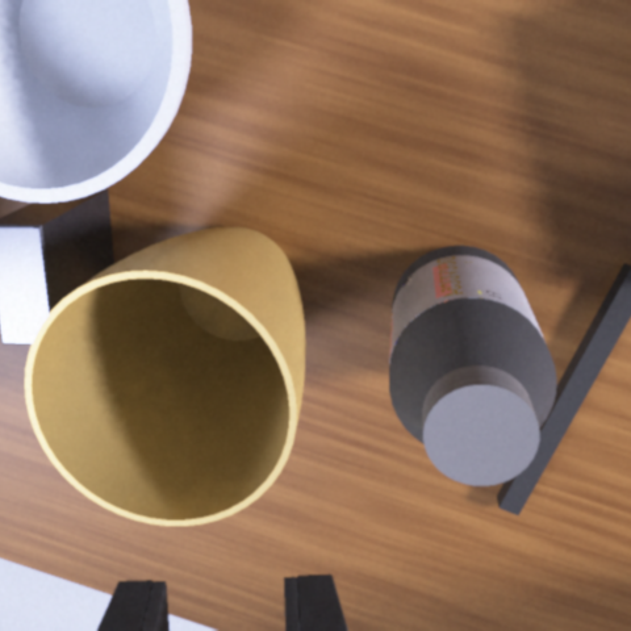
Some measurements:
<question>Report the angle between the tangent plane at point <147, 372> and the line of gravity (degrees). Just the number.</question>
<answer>9</answer>
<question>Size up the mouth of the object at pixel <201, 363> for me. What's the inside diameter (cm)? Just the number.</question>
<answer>7.3</answer>
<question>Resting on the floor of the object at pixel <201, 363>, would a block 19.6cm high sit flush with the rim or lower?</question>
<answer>no</answer>
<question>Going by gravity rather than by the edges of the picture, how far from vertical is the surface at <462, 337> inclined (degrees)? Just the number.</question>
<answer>29</answer>
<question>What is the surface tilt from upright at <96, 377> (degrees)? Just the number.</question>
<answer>6</answer>
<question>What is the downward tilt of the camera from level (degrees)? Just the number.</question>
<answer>70</answer>
